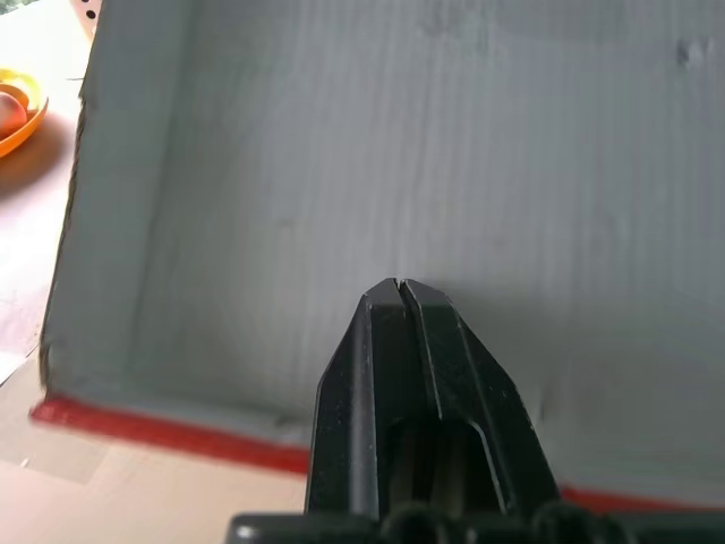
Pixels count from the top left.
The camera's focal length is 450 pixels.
- the spot at (391,68) distance from viewpoint: 12.5 centimeters
- camera range to the spot at (97,66): 10.9 centimeters
- the spot at (708,212) camera depth: 11.0 centimeters
- depth to the spot at (660,302): 10.5 centimeters
- straight-line distance the spot at (596,179) to the spot at (668,280): 3.0 centimeters
- measured depth of the spot at (573,110): 11.8 centimeters
- distance camera to the spot at (596,179): 11.3 centimeters
- viewer distance to the spot at (668,280): 10.6 centimeters
